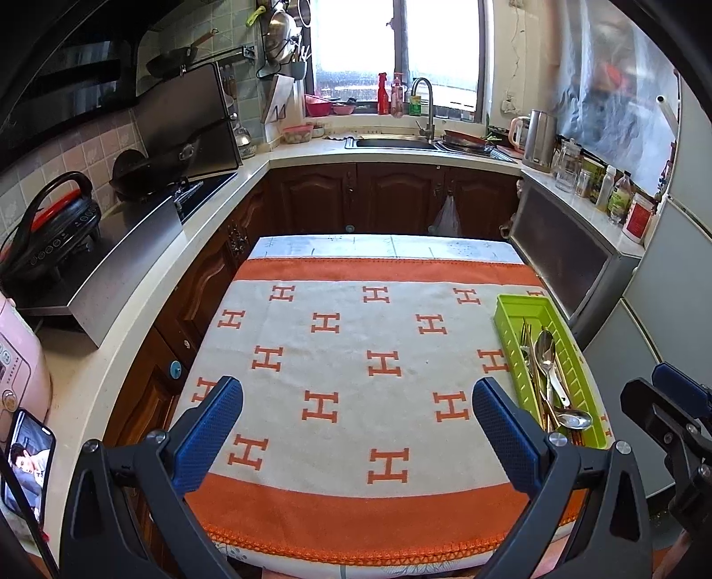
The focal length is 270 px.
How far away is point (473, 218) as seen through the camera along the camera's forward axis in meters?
1.119

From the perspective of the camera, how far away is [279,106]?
1.004 m

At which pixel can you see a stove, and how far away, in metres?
(178, 186), 0.721 metres

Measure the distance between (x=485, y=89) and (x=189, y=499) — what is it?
6.777ft

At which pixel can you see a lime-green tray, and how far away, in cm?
(516, 303), 43.0 cm

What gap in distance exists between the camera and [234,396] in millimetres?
103

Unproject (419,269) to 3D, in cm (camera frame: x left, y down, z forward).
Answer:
(-13.5, -6.7, 55.0)

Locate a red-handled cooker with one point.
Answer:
(54, 222)

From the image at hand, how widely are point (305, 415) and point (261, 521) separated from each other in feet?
0.502

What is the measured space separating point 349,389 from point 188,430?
303 millimetres

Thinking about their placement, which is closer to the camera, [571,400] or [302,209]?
[571,400]

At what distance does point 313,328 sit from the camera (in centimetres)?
44.2

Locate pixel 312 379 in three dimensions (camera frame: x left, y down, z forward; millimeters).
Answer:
(59, 108, 372)

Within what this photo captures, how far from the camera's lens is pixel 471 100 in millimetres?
1245

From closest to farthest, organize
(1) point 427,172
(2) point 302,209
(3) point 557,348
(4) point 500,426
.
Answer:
(4) point 500,426 < (3) point 557,348 < (1) point 427,172 < (2) point 302,209

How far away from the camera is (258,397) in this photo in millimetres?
349

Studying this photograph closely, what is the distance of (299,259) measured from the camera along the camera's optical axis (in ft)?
1.919

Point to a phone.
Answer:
(27,463)

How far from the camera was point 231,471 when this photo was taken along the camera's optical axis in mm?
267

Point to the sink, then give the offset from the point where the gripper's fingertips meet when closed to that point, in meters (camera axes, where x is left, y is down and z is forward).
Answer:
(392,142), offset (-0.186, -0.818, 1.039)

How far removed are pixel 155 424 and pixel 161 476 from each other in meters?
0.479

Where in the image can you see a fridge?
(668, 284)

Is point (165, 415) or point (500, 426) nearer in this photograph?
point (500, 426)
